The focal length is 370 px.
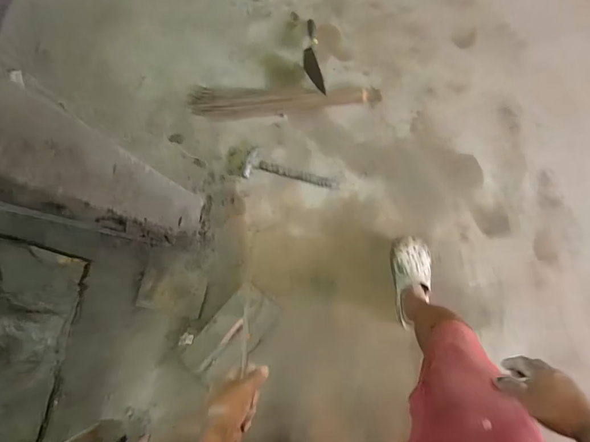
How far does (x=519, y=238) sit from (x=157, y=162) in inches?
51.07

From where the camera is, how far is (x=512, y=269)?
1.166 meters

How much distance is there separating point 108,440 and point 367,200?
1160 mm

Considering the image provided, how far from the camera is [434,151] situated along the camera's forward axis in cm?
130.1

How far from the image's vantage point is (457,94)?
4.376ft

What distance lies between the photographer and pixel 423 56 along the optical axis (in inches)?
55.64

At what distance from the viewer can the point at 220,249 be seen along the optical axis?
1303mm

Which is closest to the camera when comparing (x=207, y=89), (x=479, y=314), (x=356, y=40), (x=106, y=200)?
(x=106, y=200)

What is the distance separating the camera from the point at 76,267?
4.477 feet

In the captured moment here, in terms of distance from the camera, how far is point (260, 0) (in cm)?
148.1

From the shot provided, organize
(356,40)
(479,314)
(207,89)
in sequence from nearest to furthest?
(479,314)
(207,89)
(356,40)

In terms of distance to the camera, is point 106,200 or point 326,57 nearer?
point 106,200

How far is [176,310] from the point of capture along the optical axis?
1289mm

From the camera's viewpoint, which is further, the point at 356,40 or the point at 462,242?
the point at 356,40

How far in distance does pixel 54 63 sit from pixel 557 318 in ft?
6.450

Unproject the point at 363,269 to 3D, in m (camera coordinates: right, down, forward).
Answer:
(0.236, 0.169, 1.294)

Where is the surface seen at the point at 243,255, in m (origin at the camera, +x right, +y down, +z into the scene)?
(-0.181, 0.121, 1.307)

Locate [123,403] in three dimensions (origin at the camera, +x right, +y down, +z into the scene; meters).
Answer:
(-0.615, 0.656, 1.339)

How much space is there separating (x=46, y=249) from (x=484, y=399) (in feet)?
4.735

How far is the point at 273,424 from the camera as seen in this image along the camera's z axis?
1.225 metres

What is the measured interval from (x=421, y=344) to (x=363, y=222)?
48.4 cm

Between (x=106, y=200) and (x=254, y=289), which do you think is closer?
(x=106, y=200)

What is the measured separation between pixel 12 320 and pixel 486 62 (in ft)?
6.284
